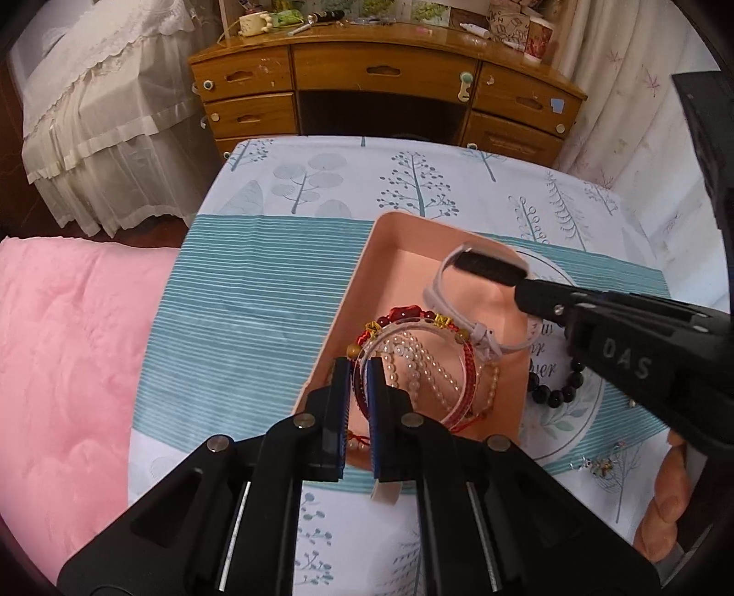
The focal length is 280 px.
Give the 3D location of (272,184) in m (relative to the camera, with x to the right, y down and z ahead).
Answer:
(-0.098, -0.117, 0.290)

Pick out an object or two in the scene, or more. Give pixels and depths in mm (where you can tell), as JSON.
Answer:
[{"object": "pink quilt", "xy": [69, 344]}, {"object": "gold ornament", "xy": [597, 466]}, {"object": "peach tray", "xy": [363, 271], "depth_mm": 195}, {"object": "black bead bracelet", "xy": [555, 394]}, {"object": "red beaded bracelet", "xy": [404, 317]}, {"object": "white smartwatch", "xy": [486, 266], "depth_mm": 154}]

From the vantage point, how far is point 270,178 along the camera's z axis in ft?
0.968

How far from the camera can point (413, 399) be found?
0.183 m

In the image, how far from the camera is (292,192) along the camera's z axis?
0.929ft

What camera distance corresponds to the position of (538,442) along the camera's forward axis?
0.542 feet

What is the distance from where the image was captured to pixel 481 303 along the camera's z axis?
22.2 cm

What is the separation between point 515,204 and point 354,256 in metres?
0.205

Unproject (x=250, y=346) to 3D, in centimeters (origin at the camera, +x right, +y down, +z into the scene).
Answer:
(-8.5, 4.5, 20.4)

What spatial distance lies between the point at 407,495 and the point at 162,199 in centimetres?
129.9

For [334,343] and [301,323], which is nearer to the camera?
[334,343]

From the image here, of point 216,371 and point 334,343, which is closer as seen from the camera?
point 334,343

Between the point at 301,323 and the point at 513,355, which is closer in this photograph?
the point at 513,355

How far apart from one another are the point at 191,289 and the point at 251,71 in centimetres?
73.5

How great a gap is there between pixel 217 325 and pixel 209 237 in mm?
100

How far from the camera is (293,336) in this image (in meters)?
0.209

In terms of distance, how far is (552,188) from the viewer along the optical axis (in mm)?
307

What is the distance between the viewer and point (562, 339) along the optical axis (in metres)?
0.206
